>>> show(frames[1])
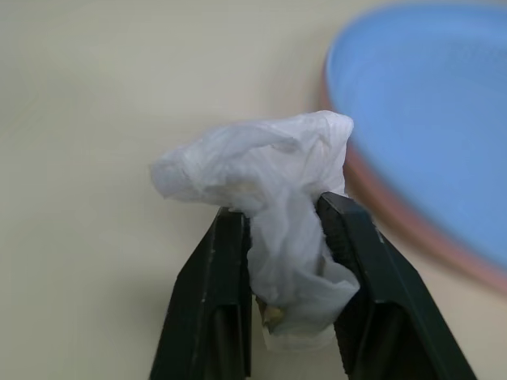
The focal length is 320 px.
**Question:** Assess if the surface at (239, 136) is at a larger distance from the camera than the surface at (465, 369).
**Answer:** yes

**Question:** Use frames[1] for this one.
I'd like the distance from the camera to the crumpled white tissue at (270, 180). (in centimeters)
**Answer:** 7.8

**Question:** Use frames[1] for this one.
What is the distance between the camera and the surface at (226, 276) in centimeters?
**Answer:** 6.0

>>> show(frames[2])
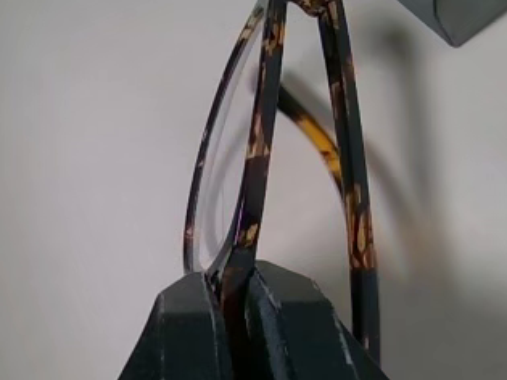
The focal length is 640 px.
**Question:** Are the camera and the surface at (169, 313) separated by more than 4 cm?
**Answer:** yes

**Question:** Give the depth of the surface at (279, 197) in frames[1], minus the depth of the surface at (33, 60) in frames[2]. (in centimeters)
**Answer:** -11.6

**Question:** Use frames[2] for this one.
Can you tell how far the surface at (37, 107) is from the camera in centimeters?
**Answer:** 18.2

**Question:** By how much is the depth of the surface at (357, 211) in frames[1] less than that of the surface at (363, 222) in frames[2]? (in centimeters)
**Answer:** 3.9

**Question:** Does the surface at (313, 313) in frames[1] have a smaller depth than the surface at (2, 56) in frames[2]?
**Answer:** yes

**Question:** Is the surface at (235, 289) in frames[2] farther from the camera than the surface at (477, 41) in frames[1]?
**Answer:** no

